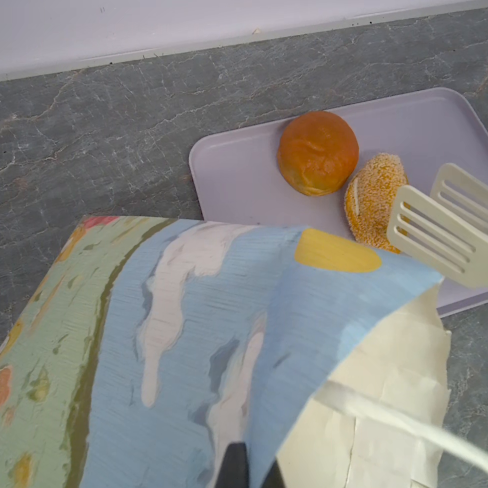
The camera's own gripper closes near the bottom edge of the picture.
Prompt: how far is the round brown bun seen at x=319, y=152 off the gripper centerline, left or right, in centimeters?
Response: 8.9 centimeters right to line up with the round brown bun seen at x=319, y=152.

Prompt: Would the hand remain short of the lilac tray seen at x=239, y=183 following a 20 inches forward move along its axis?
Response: no

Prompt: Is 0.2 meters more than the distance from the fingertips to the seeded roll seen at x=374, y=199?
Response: no

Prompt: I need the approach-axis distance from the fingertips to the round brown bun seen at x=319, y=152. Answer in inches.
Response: Approx. 12.6 inches.

